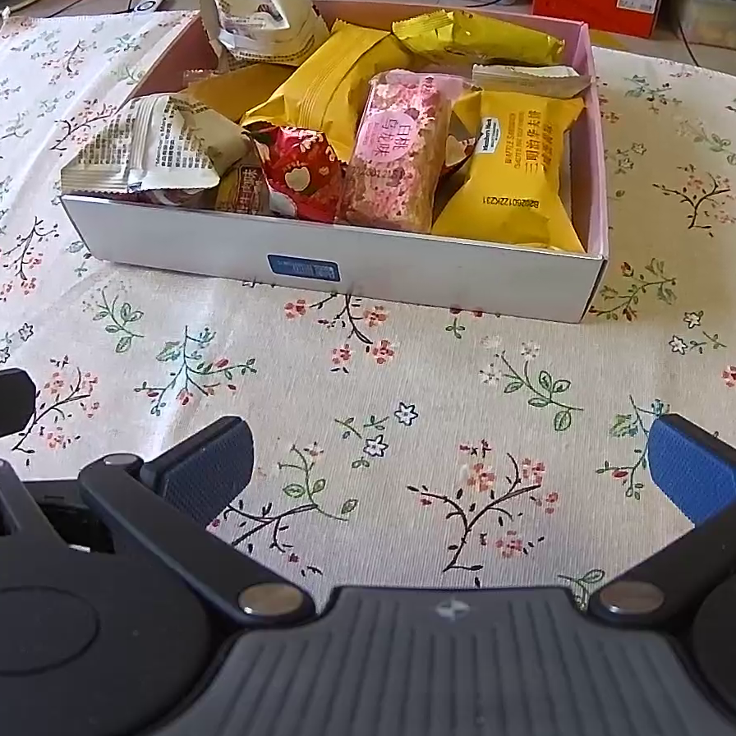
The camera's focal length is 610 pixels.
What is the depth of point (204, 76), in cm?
35.0
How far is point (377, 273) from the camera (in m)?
0.259
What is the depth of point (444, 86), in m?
0.274
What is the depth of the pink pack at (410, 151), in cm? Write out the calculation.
True span ~ 4.0 cm
Edge pixels: (356, 138), (443, 159)
Span in the image = sqrt((443 - 356)**2 + (159 - 138)**2) = 89 px
Depth = focal length * true span / span in the image = 610 * 4.0 / 89 = 27.4 cm
